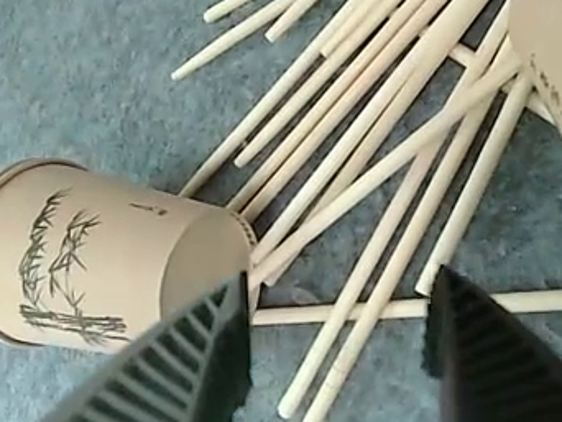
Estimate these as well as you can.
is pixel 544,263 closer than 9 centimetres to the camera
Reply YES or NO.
NO.
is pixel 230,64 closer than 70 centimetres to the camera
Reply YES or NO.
YES.
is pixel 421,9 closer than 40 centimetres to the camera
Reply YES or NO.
YES.
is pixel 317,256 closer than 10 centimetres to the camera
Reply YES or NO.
NO.
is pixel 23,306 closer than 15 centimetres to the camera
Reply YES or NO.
NO.
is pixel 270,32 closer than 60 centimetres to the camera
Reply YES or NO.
YES.
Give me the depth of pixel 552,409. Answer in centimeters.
9.4
